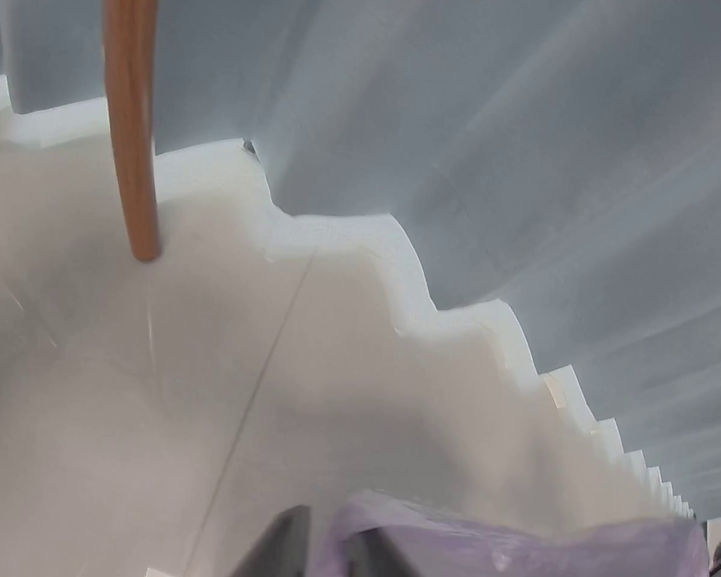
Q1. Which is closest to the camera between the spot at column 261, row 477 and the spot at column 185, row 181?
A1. the spot at column 261, row 477

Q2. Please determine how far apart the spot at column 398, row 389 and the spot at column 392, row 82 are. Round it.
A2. 28 centimetres

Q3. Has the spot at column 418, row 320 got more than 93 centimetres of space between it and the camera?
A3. no

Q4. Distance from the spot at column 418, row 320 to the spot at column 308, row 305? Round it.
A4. 15 centimetres

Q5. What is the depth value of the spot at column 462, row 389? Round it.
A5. 37 centimetres

